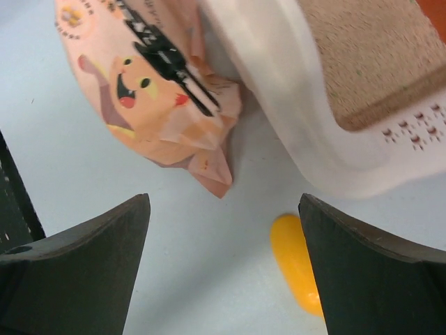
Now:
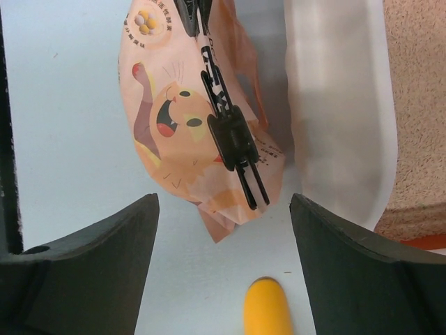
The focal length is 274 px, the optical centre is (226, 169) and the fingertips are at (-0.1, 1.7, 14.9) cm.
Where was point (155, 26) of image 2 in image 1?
[80, 15]
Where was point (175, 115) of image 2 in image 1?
[129, 84]
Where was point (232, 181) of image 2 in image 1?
[194, 115]
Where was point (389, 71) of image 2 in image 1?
out of view
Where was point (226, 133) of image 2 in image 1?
[155, 54]
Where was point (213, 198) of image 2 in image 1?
[183, 134]
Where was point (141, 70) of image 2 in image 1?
[86, 61]
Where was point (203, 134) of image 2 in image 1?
[156, 89]
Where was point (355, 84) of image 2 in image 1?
out of view
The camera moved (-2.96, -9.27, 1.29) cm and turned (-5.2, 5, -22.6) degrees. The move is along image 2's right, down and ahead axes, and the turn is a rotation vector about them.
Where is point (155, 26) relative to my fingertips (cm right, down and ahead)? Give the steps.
In image 1: (80, 15)
Lens distortion: small
With the camera's turn undone = (80, 15) rotated by (5.2, -5, 22.6) degrees = (122, -83)
Parallax in y = -83 - 26 = -109 px
Pixels from centre = -83 - 169 = -252 px
Depth = (focal length * move down - pixels from centre * move ahead) / parallax = (274 * (-9.27) - (-252) * 1.29) / (-109) = (-2539.98 - (-325.08)) / (-109) = -2214.9 / (-109) = 20.3 cm
Right of the camera: about -5.4 cm
Down from the camera: about -10.7 cm
From the fingertips = (right, down, depth) - fingertips = (-5.4, -10.7, 20.3) - (-0.1, 1.7, 14.9) = (-5.3, -12.4, 5.4) cm
Would closing now pinch that exact spot? no
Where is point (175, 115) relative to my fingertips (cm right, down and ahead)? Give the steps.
In image 1: (129, 84)
Lens distortion: small
With the camera's turn undone = (129, 84) rotated by (5.2, -5, 22.6) degrees = (146, 15)
Parallax in y = 15 - 115 = -100 px
Pixels from centre = 15 - 169 = -154 px
Depth = (focal length * move down - pixels from centre * move ahead) / parallax = (274 * (-9.27) - (-154) * 1.29) / (-100) = (-2539.98 - (-198.66)) / (-100) = -2341.32 / (-100) = 23.4 cm
Right of the camera = (x - centre x) * depth / focal length = (175 - 226) * 23.4 / 274 = -4.4 cm
Down from the camera = (y - centre y) * depth / focal length = (115 - 169) * 23.4 / 274 = -4.6 cm
From the fingertips = (right, down, depth) - fingertips = (-4.4, -4.6, 23.4) - (-0.1, 1.7, 14.9) = (-4.3, -6.3, 8.5) cm
Would closing now pinch that exact spot? no
